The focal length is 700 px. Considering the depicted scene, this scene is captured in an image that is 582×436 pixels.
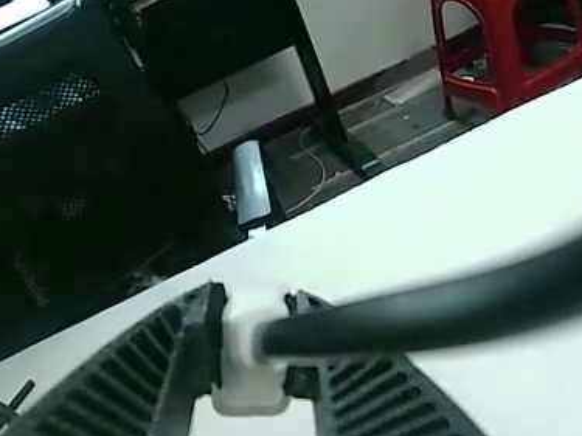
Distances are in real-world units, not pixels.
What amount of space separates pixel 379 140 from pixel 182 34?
618 mm

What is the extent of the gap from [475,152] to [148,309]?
0.800 ft

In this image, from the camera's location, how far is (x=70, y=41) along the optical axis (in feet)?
1.510

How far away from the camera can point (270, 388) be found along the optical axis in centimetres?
12.3

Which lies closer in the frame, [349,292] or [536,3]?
[349,292]

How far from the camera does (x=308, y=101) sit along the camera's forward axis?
2.066 metres

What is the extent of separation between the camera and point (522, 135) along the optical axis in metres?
0.469

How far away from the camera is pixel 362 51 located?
6.752ft

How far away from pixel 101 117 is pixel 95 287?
6.99 inches

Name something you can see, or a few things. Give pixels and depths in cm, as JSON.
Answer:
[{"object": "plug", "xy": [247, 359], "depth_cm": 12.1}]

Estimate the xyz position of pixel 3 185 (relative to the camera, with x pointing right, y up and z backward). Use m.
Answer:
(-0.224, 0.025, -0.545)

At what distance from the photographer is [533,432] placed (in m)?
0.293

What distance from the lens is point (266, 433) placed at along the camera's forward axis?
34.5 centimetres

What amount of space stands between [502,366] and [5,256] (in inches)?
16.99

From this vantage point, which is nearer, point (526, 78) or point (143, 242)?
point (143, 242)

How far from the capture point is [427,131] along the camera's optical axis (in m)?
1.850

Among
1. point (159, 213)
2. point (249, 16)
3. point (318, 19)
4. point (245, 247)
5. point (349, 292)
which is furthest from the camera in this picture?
point (318, 19)

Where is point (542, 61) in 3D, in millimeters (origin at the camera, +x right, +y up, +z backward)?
(644, 402, -1789)
